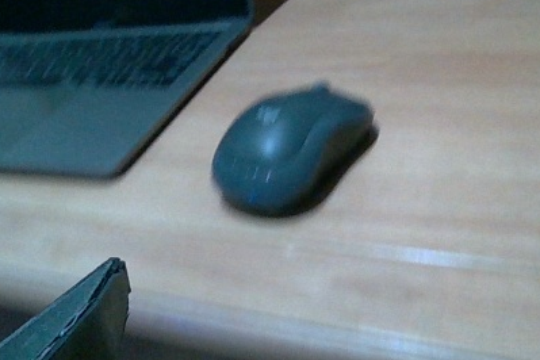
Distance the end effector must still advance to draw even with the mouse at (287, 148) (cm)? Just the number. 14.5
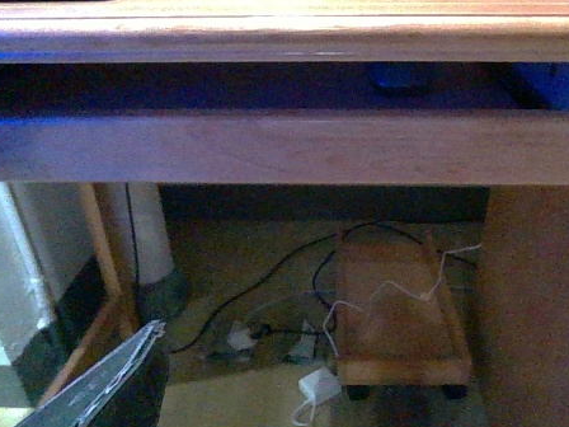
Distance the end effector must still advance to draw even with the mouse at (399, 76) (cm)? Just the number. 26.3
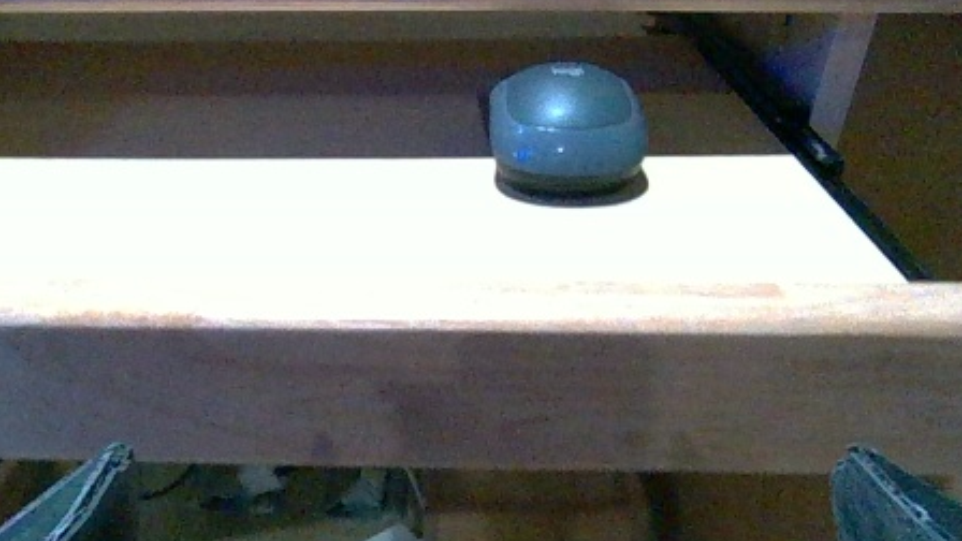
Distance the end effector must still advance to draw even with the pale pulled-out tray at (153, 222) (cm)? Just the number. 18.7
